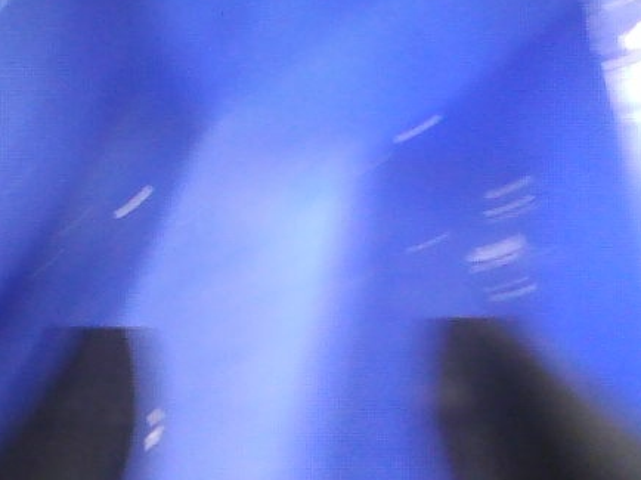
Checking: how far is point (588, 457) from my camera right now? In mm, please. 81
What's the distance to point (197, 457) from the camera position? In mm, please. 404
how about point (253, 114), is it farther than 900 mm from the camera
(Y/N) N
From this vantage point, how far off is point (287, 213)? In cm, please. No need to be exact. 53
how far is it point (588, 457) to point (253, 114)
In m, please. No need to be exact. 0.50
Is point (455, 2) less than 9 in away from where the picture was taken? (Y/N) N
